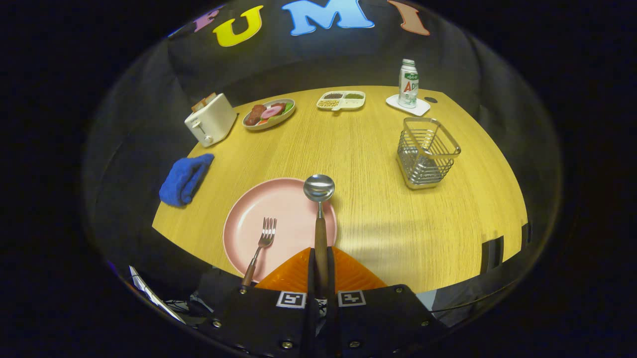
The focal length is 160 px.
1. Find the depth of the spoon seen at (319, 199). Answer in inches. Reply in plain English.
Measured from the camera, the spoon seen at (319, 199) is 8.0 inches away.
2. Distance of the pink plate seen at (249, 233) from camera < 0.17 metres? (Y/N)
N
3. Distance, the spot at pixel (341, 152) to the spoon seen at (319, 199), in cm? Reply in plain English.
In the real scene, the spot at pixel (341, 152) and the spoon seen at (319, 199) are separated by 17.9 centimetres, point to point.
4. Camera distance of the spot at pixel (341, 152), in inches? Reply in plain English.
The depth of the spot at pixel (341, 152) is 13.6 inches.
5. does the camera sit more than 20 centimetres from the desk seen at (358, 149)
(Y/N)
Y
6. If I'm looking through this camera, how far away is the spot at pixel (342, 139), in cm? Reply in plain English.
The spot at pixel (342, 139) is at a depth of 37.1 centimetres.
